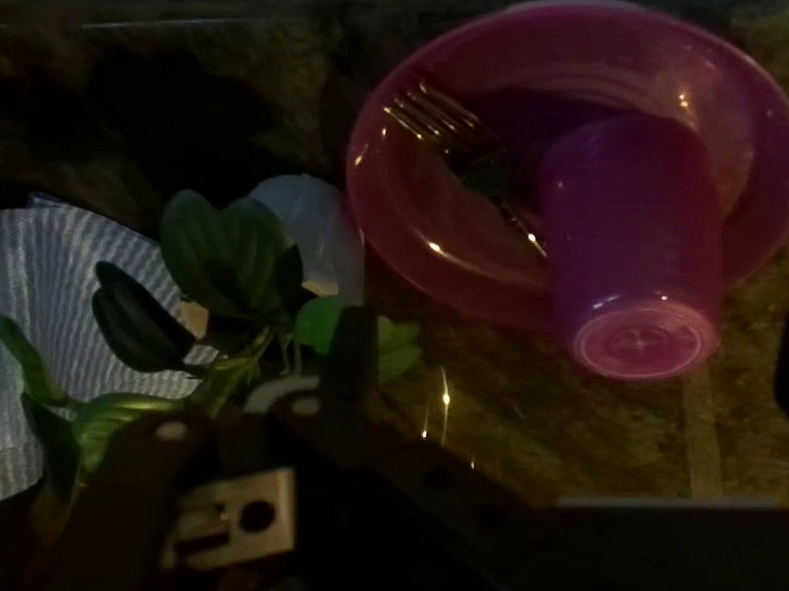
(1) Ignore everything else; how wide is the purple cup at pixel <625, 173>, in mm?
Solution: About 64 mm.
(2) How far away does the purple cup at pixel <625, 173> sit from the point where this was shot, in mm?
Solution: About 277 mm.
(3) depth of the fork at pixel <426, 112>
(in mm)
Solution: About 293 mm.
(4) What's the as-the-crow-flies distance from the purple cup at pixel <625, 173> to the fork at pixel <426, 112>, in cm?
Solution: About 8.0 cm.
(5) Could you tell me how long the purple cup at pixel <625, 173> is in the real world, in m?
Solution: About 0.101 m.
